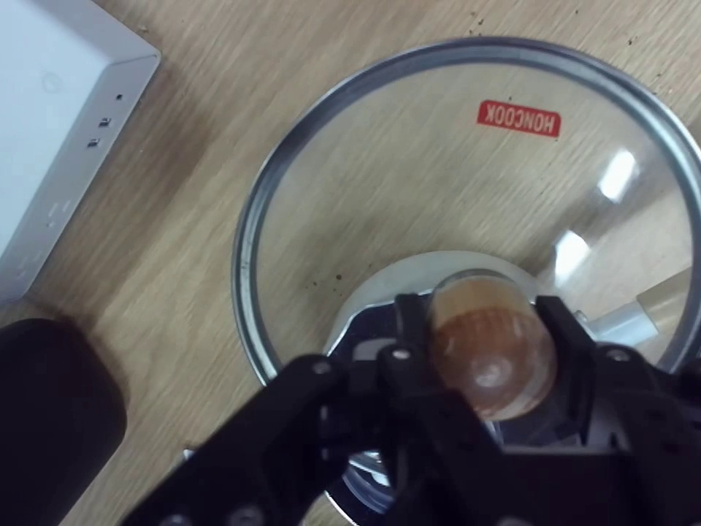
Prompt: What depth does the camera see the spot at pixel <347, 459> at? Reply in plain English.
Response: I'd say 4.8in.

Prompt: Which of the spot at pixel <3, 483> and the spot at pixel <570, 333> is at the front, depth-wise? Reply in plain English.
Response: It looks like the spot at pixel <570, 333> is nearer.

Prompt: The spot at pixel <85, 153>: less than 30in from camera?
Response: Yes

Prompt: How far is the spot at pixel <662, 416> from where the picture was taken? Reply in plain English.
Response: That's 3.6in.

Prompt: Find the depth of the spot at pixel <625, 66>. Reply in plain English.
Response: I'd say 11.4in.

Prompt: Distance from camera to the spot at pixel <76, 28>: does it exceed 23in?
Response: No

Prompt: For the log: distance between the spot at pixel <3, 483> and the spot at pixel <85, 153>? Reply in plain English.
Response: About 6.9in apart.

